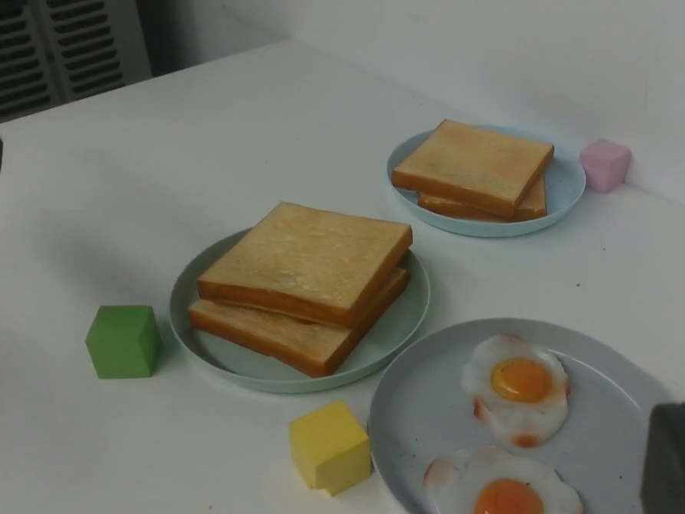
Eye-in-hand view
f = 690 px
- Planning a pinch grasp on the yellow cube at [330, 446]: how wide is it (cm)?
= 4.6
- Planning a pinch grasp on the green cube at [123, 339]: how wide is it (cm)?
= 4.9
- I need to know which of the yellow cube at [330, 446] and the green cube at [123, 339] is farther from the camera.
= green cube
